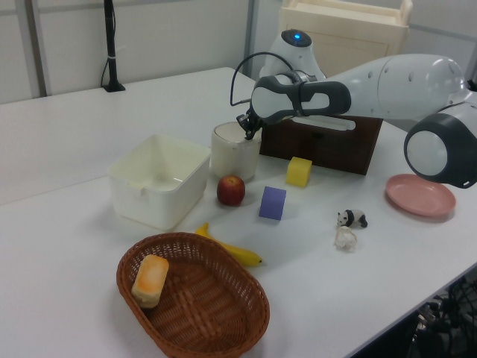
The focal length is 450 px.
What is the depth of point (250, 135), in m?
1.256
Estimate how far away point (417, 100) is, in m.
0.717
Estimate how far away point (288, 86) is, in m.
0.891
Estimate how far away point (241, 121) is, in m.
1.176
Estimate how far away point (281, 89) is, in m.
0.906
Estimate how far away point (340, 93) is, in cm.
80.6
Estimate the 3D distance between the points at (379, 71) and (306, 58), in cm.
23.7
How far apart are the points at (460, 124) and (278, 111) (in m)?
0.372
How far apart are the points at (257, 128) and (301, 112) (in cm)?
35.9
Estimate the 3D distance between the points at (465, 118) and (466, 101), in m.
0.058
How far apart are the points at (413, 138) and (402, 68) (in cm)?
13.3
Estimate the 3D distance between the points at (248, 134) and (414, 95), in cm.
59.2
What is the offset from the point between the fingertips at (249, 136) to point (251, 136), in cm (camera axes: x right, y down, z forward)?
0.6, 0.3, -1.4
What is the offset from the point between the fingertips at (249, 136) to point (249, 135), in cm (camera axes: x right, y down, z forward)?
0.0, 0.0, -1.8
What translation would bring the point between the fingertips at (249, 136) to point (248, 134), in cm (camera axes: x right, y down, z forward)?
-0.3, -0.2, -2.4
